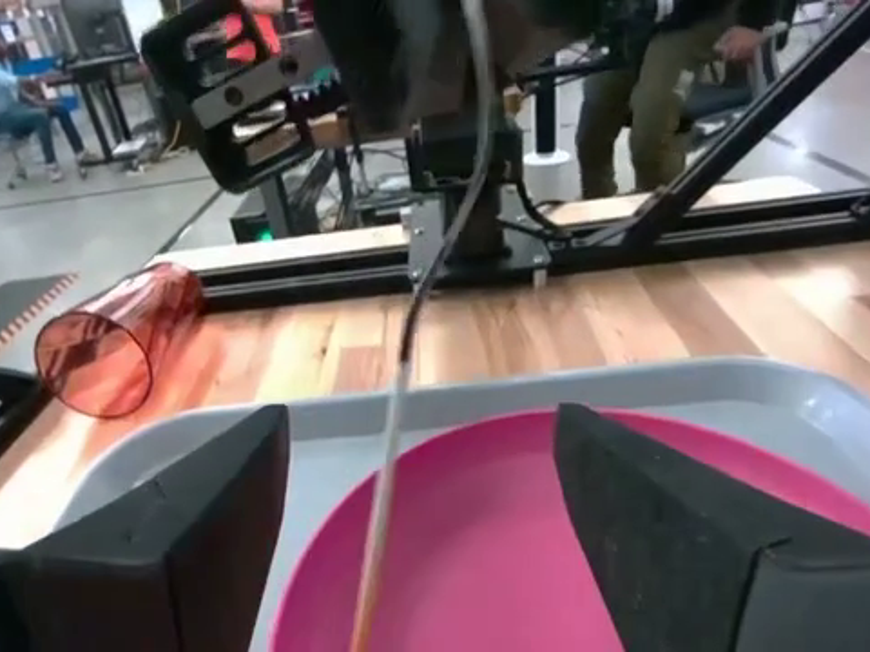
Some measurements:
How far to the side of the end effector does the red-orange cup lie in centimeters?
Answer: 23.0 cm left, approximately.
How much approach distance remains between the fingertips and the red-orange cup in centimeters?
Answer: 34.2 cm in the pointing direction.
